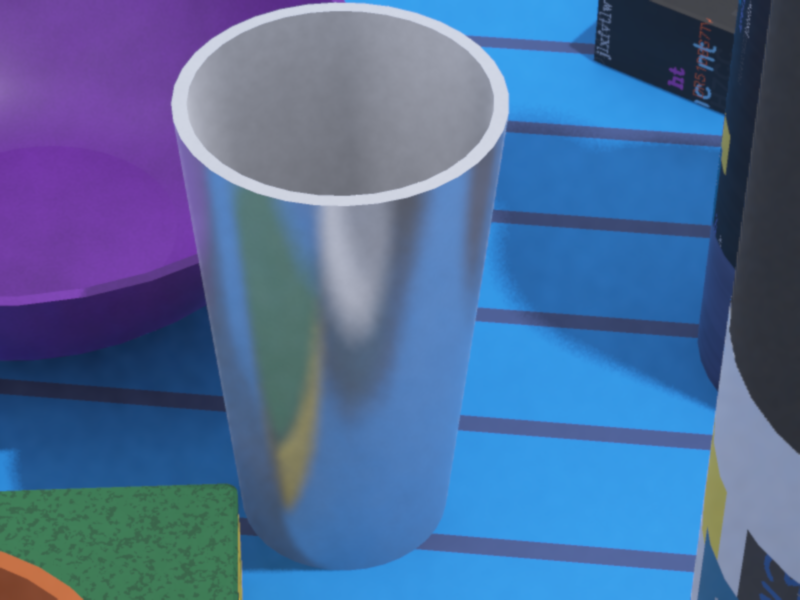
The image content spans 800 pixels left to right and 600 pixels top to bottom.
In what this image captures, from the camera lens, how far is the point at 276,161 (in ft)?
1.710

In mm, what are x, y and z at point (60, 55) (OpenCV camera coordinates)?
(-94, -67, 657)

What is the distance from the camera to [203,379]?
586mm

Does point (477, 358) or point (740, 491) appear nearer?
point (740, 491)

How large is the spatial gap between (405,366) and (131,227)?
15.1 cm

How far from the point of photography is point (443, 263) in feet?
1.568

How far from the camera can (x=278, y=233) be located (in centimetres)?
46.4

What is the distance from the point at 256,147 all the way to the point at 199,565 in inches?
3.57

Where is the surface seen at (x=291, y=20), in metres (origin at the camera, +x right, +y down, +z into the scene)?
(-0.023, -0.059, 0.503)

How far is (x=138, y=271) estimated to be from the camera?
24.00 inches

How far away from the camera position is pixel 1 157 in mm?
644

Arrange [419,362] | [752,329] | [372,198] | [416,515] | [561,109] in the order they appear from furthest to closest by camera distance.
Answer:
[561,109] > [416,515] > [419,362] > [372,198] > [752,329]

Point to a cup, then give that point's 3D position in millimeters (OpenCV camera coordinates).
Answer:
(342, 275), at (-11, -5, 469)

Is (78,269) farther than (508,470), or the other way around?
(78,269)

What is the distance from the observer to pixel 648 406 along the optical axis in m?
0.580

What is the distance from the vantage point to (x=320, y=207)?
0.456 metres

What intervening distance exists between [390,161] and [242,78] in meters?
0.041

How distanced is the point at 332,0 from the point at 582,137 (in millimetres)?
89
